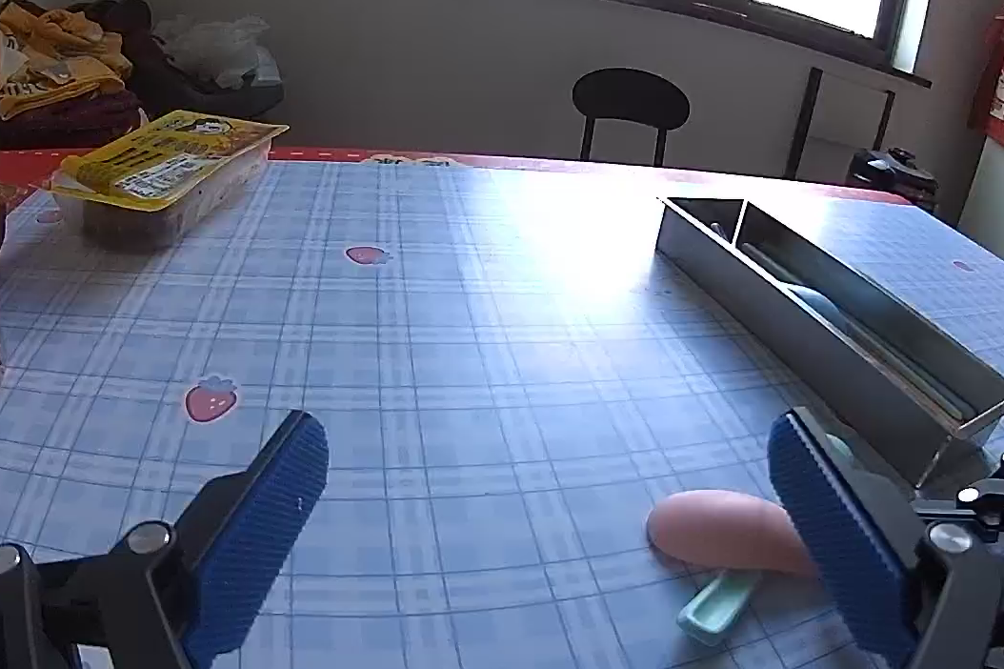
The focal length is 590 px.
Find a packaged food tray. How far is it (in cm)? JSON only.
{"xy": [170, 181], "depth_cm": 32.0}
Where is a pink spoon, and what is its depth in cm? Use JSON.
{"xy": [718, 531], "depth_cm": 18.8}
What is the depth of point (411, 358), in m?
0.278
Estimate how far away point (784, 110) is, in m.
1.508
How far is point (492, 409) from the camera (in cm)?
25.6
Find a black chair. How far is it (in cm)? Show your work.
Location: (632, 110)
Edge pixels: (578, 111), (686, 121)
Span in pixels = √((686 - 578)² + (121 - 111)²) = 108 px
Actual span ≈ 23.1 cm
Depth = focal length × actual span / span in pixels = 590 × 23.1 / 108 = 126.2 cm
